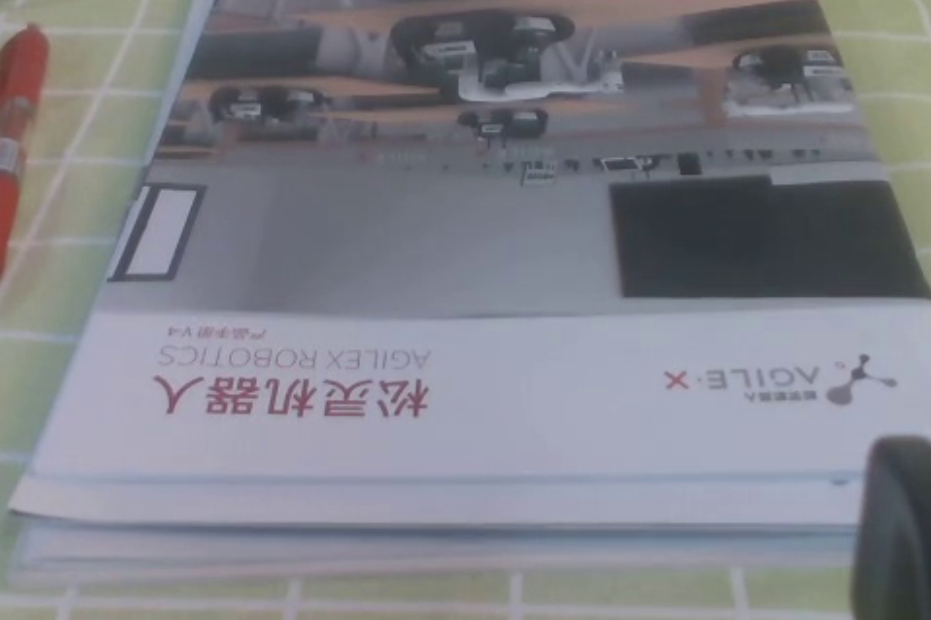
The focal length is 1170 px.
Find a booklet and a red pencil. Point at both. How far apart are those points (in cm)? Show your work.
Booklet: at (512, 240), depth ≈ 31.8 cm
Red pencil: at (24, 55), depth ≈ 39.1 cm
Gap across the image ≈ 17.3 cm
Depth gap = 39.1 - 31.8 = 7.3 cm
Total distance = √(gap across the image² + depth gap²) = √(17.3² + 7.3²) = 18.8 cm
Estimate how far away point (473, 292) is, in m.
0.302
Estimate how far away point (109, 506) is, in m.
0.255
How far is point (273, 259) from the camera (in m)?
0.311
